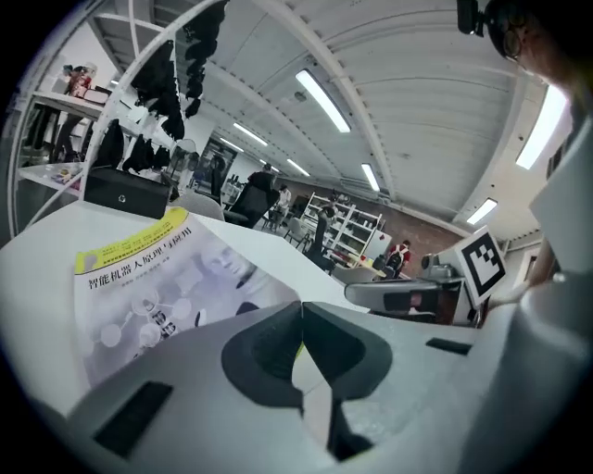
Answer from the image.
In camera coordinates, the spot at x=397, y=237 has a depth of 3.74 meters.
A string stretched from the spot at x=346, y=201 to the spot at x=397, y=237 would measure 2.03 meters.
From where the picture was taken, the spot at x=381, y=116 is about 1.58 meters away.
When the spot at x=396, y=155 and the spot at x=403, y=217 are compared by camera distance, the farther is the spot at x=403, y=217.
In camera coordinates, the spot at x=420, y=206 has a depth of 3.50 meters.
